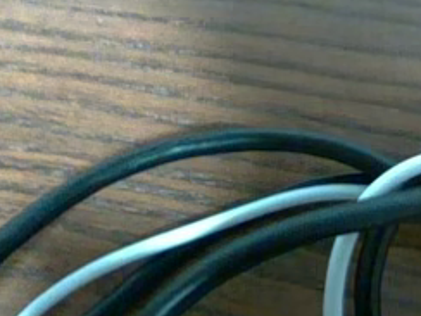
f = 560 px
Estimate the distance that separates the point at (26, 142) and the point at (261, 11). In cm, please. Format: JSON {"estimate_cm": 5.8}
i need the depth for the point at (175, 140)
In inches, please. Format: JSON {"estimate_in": 4.5}
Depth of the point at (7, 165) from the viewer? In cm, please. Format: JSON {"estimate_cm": 11.6}
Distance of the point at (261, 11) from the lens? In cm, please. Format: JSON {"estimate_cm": 12.6}
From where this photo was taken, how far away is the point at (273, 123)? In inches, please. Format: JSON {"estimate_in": 4.6}
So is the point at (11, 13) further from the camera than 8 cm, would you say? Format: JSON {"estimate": true}
